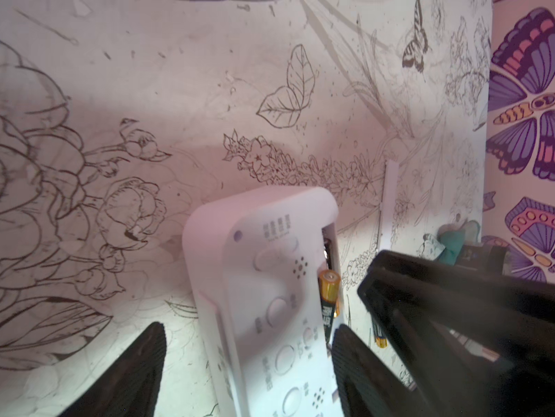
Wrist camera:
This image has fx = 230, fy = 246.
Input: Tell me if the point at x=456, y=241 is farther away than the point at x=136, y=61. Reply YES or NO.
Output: YES
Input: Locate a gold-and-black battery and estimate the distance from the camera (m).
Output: x=330, y=288, 0.12 m
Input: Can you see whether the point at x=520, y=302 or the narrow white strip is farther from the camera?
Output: The narrow white strip
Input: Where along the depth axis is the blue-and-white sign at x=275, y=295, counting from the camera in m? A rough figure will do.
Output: No blue-and-white sign in view
